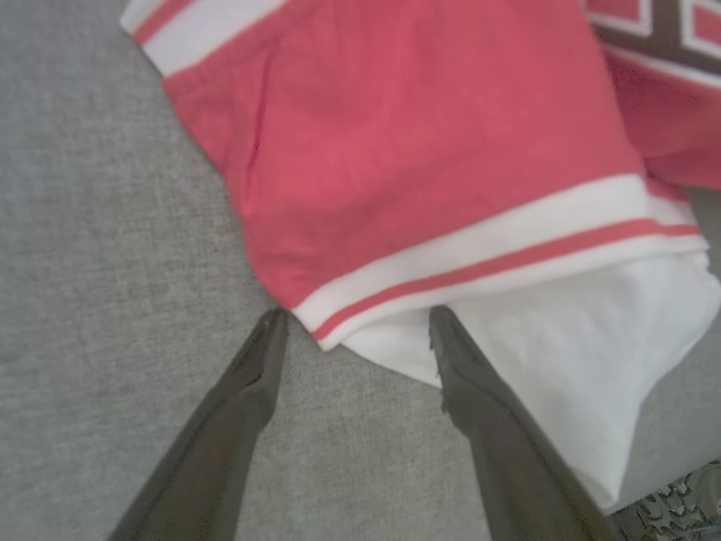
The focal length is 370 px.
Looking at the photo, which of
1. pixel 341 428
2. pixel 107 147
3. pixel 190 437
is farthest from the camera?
pixel 341 428

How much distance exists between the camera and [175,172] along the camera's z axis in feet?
0.298

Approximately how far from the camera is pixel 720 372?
0.175 metres

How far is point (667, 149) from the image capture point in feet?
0.331

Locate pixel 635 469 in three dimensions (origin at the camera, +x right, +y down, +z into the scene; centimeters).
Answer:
(13.1, 9.5, 16.6)

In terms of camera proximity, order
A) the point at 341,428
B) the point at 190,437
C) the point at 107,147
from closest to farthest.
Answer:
the point at 190,437 → the point at 107,147 → the point at 341,428

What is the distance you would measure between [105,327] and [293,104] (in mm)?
71

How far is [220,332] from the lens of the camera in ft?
0.316

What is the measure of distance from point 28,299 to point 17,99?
0.150 ft

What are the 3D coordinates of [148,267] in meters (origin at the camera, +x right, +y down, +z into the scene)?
(-0.053, -0.001, 0.090)

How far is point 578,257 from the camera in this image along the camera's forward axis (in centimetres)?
8.8

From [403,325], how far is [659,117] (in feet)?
0.288

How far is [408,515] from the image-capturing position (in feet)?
0.400

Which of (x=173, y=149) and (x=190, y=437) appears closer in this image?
(x=190, y=437)

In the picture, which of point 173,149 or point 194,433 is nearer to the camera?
point 194,433

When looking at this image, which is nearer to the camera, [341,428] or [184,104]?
[184,104]

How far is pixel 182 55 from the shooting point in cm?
8.5

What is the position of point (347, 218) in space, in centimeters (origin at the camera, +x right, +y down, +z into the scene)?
(-0.3, -1.3, 9.1)

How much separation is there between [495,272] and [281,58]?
7.2cm

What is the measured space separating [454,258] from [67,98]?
9.9 cm

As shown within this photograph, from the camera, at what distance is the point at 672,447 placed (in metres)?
0.173

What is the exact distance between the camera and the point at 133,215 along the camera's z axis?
0.290 feet
